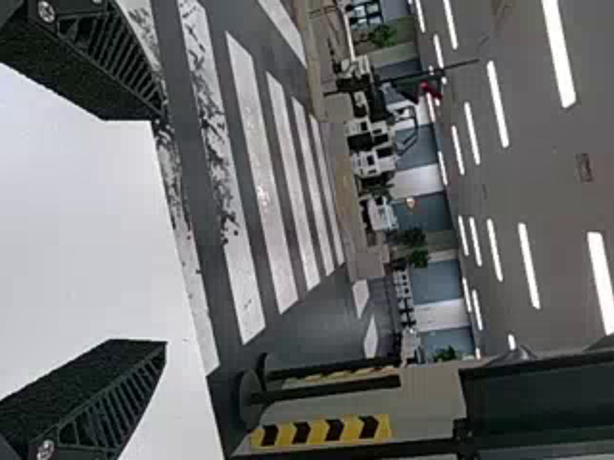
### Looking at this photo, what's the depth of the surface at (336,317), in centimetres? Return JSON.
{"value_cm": 510.3}

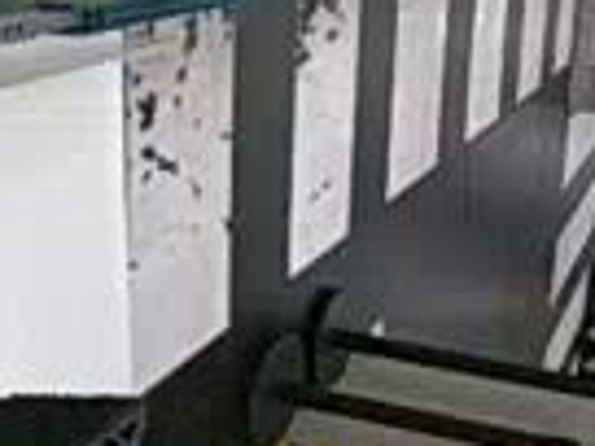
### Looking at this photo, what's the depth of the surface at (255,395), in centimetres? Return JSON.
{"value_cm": 269.9}

